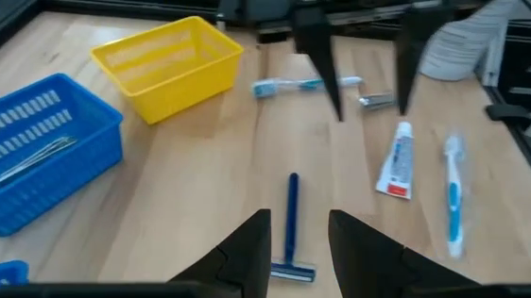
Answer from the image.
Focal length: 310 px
<question>Hey, is the hand aimed at the razor at x=292, y=224 to within about 4 centimeters?</question>
<answer>No.</answer>
